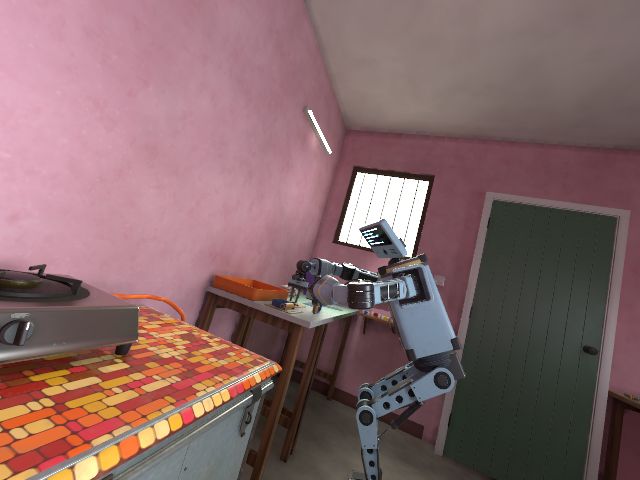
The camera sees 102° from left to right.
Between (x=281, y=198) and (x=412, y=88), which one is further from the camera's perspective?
(x=412, y=88)

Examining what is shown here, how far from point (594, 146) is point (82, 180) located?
3.258 m

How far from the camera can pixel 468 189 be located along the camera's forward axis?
2.313 metres

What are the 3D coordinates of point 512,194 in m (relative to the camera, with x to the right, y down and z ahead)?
(1.635, -0.386, 2.199)

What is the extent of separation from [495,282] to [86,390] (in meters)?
2.360

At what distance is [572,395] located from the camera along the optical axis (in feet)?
5.704

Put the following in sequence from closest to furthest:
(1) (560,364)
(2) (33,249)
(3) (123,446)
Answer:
(3) (123,446) → (2) (33,249) → (1) (560,364)

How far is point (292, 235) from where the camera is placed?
7.059 feet

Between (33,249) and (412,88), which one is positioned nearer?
(33,249)

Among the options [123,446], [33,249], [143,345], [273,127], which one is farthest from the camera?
[273,127]

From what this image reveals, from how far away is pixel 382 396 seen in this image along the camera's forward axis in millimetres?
1265

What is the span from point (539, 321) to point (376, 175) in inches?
71.04

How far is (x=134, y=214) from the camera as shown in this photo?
938 mm

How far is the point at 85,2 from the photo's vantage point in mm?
700

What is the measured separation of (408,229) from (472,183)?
67.6 centimetres

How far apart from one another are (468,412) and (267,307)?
1.764m

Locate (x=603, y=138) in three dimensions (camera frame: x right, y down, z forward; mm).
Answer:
(2175, -779, 1986)

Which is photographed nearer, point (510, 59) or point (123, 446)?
point (123, 446)

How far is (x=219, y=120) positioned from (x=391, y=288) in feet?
3.528

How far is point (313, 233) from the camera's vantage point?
101.20 inches

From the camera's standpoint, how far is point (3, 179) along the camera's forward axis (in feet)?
2.078

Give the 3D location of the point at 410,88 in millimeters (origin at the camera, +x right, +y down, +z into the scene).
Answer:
(711, -1190, 2034)

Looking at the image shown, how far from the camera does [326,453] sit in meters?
1.551
